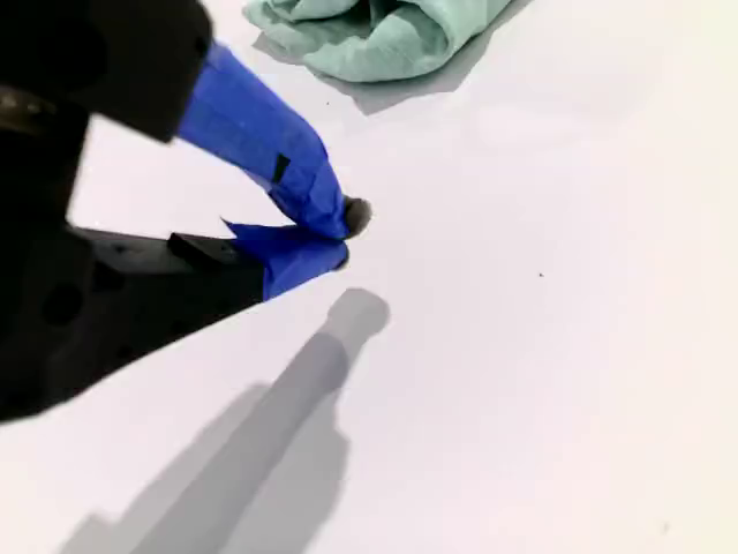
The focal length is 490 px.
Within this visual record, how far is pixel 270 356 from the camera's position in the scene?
168mm

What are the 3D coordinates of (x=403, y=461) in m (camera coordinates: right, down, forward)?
(0.002, 0.052, 0.121)

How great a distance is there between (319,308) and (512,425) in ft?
0.277

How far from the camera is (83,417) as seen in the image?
0.180m

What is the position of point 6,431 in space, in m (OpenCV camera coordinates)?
(-0.143, 0.066, 0.188)

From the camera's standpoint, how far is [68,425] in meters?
0.179

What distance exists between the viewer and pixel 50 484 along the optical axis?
6.35 inches

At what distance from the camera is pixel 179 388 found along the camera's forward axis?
17.3cm

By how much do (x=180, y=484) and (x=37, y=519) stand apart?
0.164 feet

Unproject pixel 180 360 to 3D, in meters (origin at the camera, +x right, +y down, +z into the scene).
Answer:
(-0.079, 0.038, 0.185)

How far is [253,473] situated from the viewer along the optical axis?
137 mm

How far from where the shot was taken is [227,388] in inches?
6.46

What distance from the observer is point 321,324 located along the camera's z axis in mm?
170

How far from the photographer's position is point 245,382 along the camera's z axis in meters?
0.163
